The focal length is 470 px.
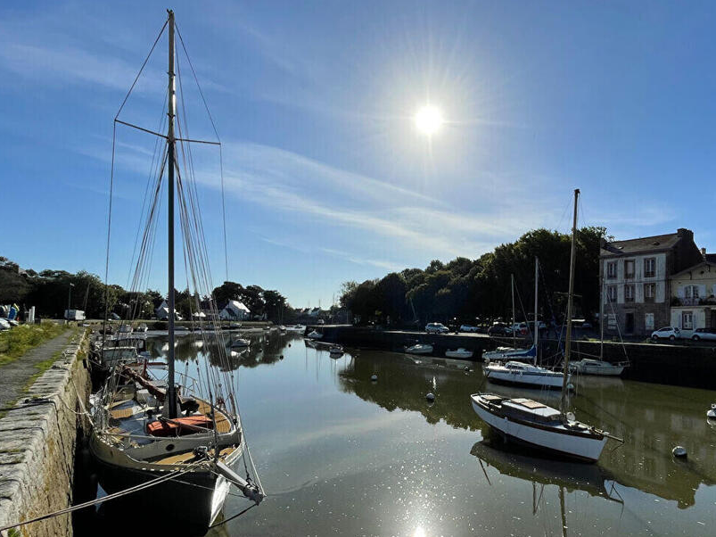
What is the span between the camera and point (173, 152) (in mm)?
11266

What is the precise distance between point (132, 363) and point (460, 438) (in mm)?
16716

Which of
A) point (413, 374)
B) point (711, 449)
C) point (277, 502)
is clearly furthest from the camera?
point (413, 374)

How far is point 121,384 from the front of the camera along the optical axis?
19.0 metres

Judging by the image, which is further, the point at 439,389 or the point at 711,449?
the point at 439,389

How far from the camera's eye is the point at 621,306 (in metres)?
39.3

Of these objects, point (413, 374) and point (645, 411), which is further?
point (413, 374)

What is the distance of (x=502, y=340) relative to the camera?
1583 inches

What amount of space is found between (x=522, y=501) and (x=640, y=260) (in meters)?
35.4

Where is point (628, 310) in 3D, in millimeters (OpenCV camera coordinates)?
(24064, 3820, 38729)

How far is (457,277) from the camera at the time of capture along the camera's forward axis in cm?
5997

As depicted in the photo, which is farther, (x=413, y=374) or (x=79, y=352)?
(x=413, y=374)

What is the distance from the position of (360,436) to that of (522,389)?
12412 millimetres

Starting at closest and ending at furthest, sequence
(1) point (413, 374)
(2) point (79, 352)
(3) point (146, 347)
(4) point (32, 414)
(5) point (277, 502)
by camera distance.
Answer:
(4) point (32, 414), (5) point (277, 502), (2) point (79, 352), (1) point (413, 374), (3) point (146, 347)

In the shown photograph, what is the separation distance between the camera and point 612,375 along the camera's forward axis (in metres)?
28.4

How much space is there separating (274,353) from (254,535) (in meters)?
43.3

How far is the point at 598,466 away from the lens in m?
12.2

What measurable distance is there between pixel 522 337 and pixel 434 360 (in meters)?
8.39

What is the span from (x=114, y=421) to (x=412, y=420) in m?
11.4

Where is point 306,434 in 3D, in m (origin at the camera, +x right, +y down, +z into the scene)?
(-1.79, 6.14, 17.17)

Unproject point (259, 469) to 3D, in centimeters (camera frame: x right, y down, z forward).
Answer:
(-269, 575, 1343)

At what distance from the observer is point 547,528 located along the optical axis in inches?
351

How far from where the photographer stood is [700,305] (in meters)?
33.4
